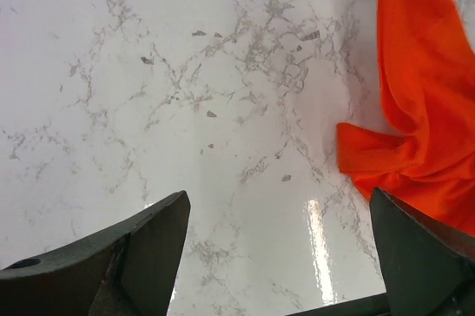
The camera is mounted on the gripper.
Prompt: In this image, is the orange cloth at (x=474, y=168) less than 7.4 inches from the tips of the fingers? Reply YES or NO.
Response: NO

